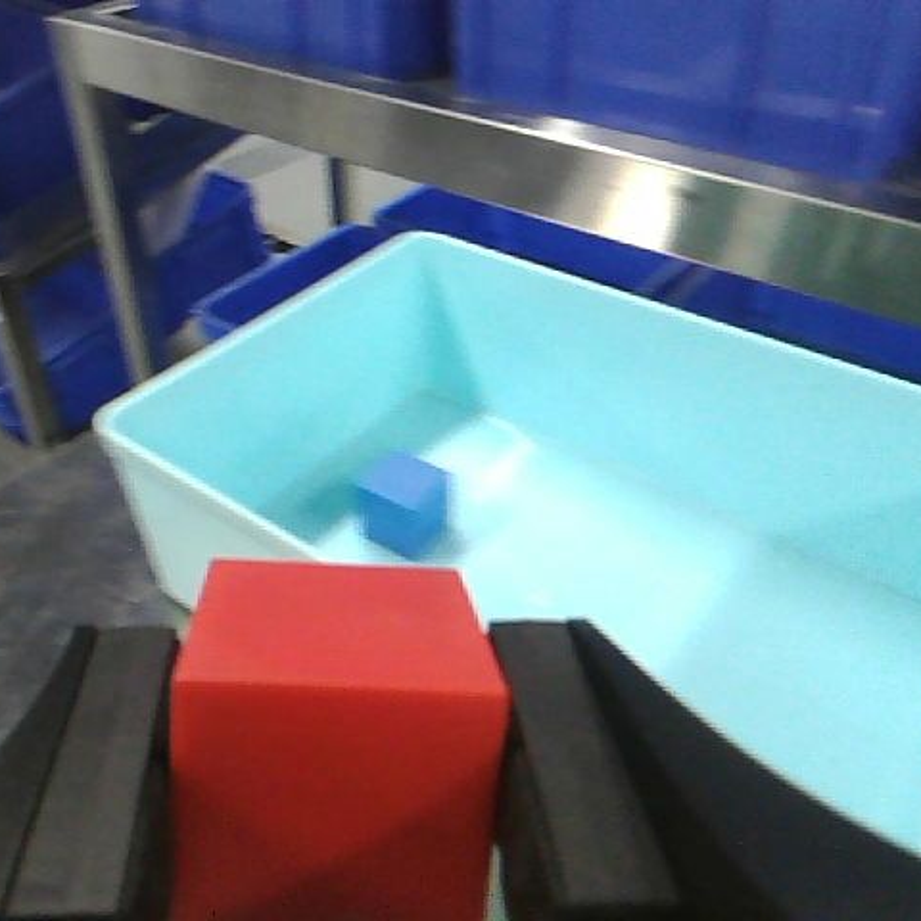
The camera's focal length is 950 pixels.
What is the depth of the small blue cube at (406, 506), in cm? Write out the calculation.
True size ≈ 4.6 cm
Opposite edges: (357, 506), (451, 506)
Size in the image = 451 − 357 = 94 px
Depth = focal length × true size / size in the image = 950 × 4.6 / 94 = 46.5 cm
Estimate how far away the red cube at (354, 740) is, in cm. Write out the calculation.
True size ≈ 3.3 cm
Opposite edges: (169, 740), (505, 740)
Size in the image = 505 − 169 = 336 px
Depth = focal length × true size / size in the image = 950 × 3.3 / 336 = 9.3 cm
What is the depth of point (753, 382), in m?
0.43
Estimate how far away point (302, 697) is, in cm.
9.2
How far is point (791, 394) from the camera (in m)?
0.42
